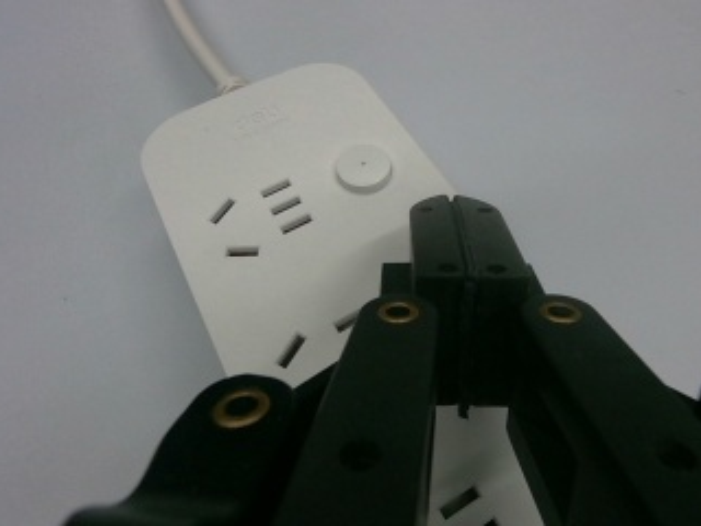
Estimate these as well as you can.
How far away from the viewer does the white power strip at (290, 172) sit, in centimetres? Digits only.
13
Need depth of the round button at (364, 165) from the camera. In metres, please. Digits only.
0.12
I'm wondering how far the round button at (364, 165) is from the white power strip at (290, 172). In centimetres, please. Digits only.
2
